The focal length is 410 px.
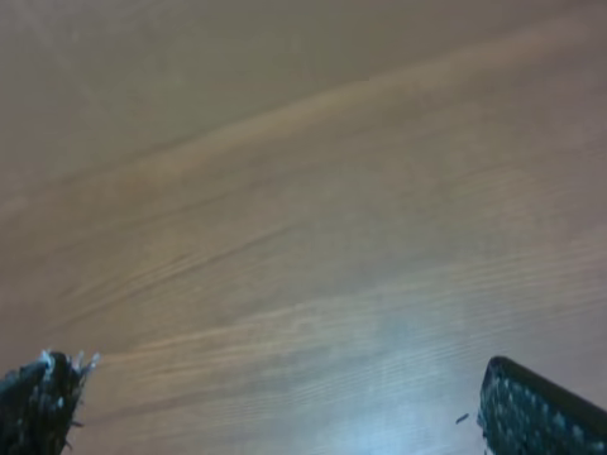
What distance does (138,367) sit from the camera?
1.592ft

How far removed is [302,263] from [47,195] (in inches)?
21.18

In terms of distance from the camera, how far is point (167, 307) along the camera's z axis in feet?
1.718

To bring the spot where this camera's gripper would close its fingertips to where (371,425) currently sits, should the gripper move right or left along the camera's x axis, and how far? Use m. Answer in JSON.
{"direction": "right", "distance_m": 0.068}

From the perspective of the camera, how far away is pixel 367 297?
0.461 metres

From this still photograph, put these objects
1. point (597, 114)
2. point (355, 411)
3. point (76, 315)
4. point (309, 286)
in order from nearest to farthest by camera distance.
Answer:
point (355, 411) < point (309, 286) < point (597, 114) < point (76, 315)

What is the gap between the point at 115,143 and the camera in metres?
0.709

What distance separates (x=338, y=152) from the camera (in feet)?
1.975

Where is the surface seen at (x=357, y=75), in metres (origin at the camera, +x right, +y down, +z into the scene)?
(0.088, -0.253, 0.683)

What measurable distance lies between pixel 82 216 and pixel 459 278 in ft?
1.942

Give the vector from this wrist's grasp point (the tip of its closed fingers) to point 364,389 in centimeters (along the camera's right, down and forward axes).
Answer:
(6.4, 12.5, 31.1)

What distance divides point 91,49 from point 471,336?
62.5 cm

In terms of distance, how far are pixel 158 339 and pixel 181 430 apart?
11.6 cm

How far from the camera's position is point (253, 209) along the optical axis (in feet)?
1.910

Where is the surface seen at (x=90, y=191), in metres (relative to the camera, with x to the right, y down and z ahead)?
(-0.379, -0.064, 0.709)

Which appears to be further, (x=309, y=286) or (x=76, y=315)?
(x=76, y=315)

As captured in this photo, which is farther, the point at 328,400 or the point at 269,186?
the point at 269,186

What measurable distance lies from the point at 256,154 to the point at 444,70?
32.0cm

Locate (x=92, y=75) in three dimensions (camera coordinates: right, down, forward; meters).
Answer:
(-0.323, -0.234, 0.611)

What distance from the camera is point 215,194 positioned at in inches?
24.38

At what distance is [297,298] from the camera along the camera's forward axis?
0.483 m

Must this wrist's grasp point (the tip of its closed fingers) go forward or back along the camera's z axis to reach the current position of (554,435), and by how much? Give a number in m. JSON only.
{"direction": "back", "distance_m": 0.021}

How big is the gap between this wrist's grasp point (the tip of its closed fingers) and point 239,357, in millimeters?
387

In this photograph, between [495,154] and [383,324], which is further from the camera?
[495,154]

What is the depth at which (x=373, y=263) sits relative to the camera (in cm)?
48.3

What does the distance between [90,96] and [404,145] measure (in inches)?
19.40

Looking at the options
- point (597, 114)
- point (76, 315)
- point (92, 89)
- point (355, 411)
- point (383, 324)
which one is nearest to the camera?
point (355, 411)
